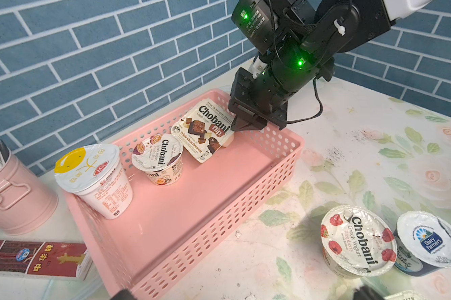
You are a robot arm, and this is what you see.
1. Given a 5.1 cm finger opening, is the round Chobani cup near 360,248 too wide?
Yes
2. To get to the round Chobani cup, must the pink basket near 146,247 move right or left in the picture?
Right
